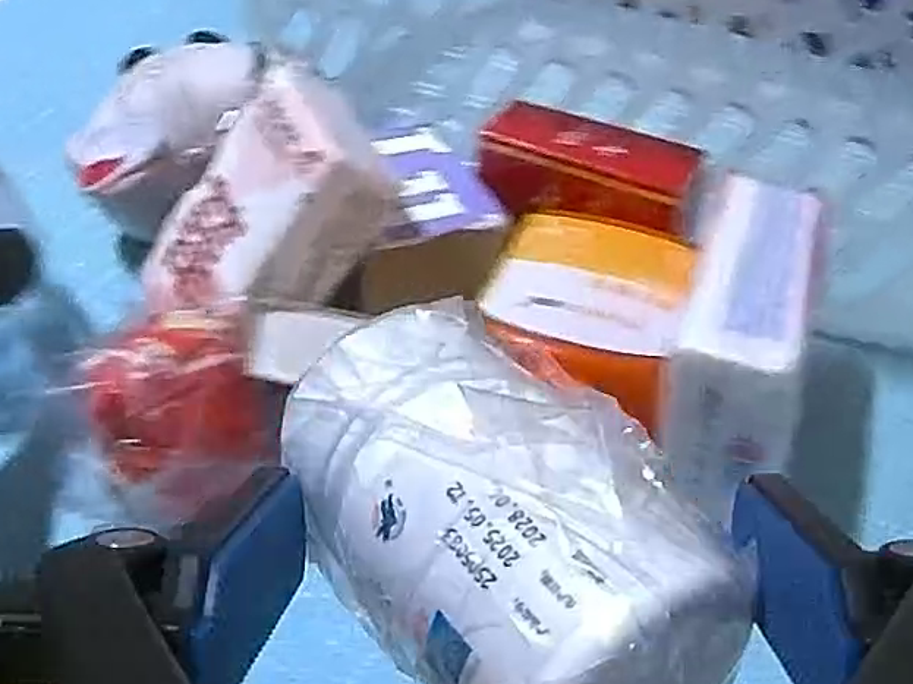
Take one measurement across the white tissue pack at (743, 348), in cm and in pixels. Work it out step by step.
Actual span ~ 2.7 cm
Edge pixels: (670, 340), (805, 356)
Apparent span = sqrt((805 - 670)**2 + (356 - 340)**2) = 136 px
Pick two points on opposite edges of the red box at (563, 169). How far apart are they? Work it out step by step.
Actual span ~ 5.7 cm
Edge pixels: (478, 148), (691, 201)
Apparent span = sqrt((691 - 478)**2 + (201 - 148)**2) = 219 px
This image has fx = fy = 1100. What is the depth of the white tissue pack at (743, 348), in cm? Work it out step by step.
Distance = focal length * actual span / apparent span = 1100 * 2.7 / 136 = 21.8 cm
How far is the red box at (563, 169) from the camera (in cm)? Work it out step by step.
Distance = focal length * actual span / apparent span = 1100 * 5.7 / 219 = 28.6 cm
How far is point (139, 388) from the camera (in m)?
0.211
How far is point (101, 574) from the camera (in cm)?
8.8
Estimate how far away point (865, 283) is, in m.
0.288
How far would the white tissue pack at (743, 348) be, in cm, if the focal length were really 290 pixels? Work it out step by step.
Distance = focal length * actual span / apparent span = 290 * 2.7 / 136 = 5.8 cm
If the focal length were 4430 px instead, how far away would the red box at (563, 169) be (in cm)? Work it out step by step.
Distance = focal length * actual span / apparent span = 4430 * 5.7 / 219 = 115.3 cm
